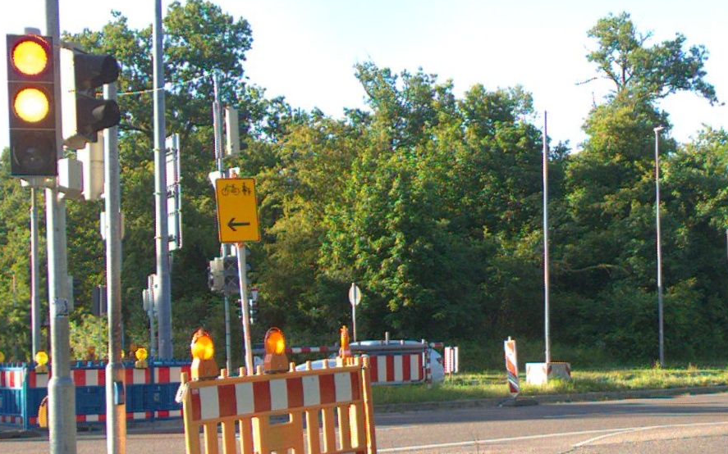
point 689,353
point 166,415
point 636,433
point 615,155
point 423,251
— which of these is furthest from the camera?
point 615,155

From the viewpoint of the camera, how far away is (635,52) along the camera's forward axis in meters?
79.3

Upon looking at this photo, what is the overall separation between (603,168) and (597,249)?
19.0ft

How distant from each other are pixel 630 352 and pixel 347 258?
13.3 meters

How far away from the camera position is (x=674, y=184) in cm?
6577

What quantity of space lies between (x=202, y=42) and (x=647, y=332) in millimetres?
29952

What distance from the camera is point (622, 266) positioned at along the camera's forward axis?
60.8m

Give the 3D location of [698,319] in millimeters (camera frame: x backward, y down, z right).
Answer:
(-61313, 4097, 15744)

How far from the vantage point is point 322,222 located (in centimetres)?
6359

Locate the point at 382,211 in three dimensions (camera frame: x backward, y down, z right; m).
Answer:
(-56.22, -0.62, 0.79)

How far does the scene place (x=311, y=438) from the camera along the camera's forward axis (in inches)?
767

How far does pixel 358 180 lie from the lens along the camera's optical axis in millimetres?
56964

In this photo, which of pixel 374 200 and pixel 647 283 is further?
pixel 647 283

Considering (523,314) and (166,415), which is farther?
(523,314)

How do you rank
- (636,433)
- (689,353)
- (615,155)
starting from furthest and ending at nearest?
(615,155) > (689,353) > (636,433)

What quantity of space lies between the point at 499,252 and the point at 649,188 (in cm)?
829

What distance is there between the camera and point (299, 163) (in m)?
62.3

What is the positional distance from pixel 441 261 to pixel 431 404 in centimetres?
2991

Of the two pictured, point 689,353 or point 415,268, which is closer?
point 415,268

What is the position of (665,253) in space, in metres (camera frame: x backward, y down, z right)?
(-61.85, 1.16, 14.25)

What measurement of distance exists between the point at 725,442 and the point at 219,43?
65.5 m

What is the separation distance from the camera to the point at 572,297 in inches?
2488

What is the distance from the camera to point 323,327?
59.6m
